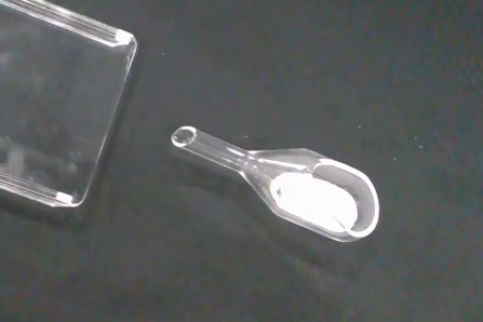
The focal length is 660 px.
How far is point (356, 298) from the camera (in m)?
0.319
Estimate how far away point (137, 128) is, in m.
0.319
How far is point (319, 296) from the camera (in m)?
0.314
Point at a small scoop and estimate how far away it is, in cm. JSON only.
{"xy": [312, 190], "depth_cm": 32.4}
